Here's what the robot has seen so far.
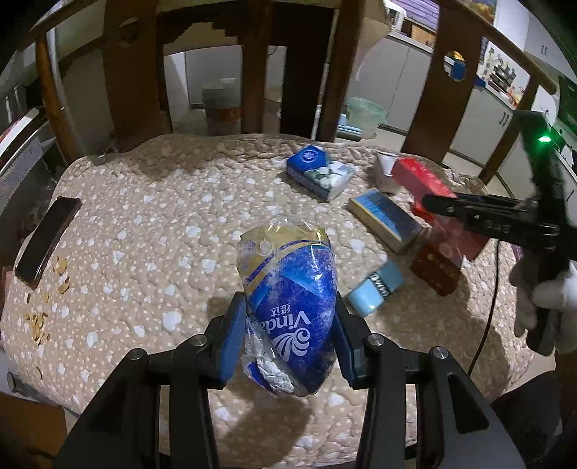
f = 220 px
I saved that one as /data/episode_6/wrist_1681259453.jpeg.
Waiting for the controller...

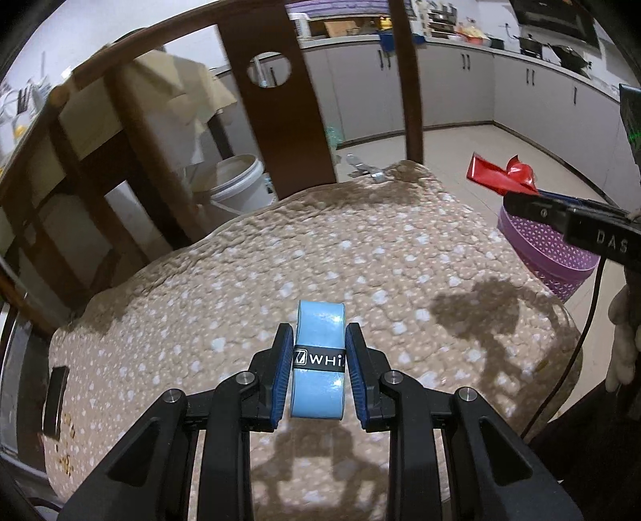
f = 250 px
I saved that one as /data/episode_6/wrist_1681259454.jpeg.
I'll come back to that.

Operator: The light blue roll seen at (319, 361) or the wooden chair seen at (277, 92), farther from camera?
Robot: wooden chair
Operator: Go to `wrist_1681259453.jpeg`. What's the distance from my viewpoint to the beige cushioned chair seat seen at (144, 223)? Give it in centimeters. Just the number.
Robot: 21.6
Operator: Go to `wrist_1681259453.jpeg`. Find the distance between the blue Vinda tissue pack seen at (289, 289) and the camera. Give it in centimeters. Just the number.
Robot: 10.0
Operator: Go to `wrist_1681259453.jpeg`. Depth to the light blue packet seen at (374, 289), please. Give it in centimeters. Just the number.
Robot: 17.6
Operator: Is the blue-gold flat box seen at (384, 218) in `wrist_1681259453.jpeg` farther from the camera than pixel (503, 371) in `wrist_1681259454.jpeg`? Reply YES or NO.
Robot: YES
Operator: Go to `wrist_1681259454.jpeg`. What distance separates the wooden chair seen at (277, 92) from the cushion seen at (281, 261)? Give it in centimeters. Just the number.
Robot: 21.2
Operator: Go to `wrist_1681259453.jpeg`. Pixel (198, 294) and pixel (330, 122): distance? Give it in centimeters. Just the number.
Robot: 26.8
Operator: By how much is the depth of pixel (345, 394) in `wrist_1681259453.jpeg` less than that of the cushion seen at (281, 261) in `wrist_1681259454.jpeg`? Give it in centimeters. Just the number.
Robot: 16.9
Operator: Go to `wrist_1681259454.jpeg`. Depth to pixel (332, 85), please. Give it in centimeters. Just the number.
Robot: 116.1
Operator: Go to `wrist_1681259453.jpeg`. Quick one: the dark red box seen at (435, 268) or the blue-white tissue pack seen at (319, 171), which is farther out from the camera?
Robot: blue-white tissue pack
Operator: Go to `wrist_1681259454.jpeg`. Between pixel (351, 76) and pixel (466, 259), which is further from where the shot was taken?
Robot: pixel (351, 76)
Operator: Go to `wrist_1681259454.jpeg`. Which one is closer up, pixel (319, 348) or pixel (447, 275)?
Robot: pixel (319, 348)
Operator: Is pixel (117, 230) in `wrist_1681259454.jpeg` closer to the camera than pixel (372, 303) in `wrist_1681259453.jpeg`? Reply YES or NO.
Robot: NO
